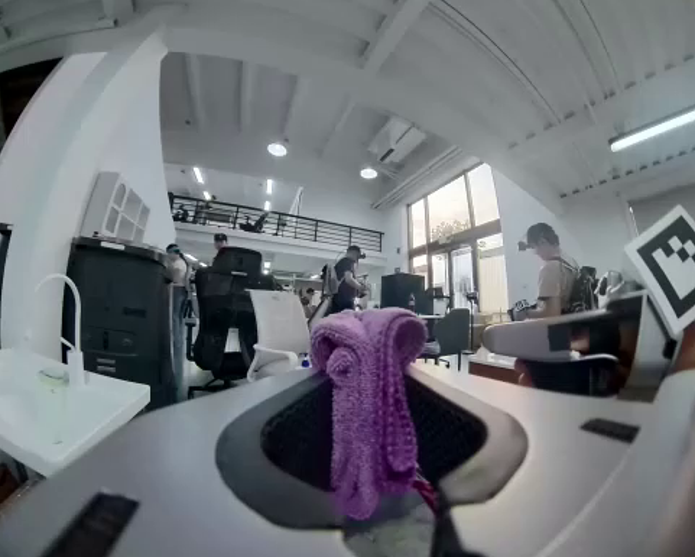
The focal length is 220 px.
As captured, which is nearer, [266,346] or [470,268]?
[266,346]

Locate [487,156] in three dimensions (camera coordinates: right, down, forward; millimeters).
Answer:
(1476, -1272, 1840)

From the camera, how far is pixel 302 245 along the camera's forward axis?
626.6 centimetres

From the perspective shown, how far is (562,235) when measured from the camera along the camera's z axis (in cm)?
266.8

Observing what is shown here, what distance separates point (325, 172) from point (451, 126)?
551.7 centimetres

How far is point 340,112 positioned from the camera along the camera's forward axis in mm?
4641

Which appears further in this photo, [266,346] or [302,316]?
[302,316]

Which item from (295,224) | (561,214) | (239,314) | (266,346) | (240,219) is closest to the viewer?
(266,346)

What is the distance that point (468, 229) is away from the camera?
474.1cm

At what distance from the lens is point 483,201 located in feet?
14.290

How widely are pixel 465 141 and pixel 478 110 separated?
0.320 meters

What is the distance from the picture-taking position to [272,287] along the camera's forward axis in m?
1.472

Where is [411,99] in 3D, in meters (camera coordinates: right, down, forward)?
(0.489, -1.416, 1.360)

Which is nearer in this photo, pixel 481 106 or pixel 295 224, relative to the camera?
pixel 481 106

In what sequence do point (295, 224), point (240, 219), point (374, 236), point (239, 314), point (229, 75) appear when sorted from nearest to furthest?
point (239, 314)
point (229, 75)
point (240, 219)
point (295, 224)
point (374, 236)

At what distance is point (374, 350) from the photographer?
0.273 ft

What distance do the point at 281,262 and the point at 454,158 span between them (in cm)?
559.5

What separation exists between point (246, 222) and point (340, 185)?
3.140m

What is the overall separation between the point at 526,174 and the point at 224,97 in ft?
21.104

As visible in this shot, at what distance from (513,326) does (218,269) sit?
1439 mm

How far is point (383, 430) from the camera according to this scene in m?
0.075

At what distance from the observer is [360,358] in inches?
3.21

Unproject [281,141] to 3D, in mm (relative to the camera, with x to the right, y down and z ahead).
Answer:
(-1944, -3865, 5420)
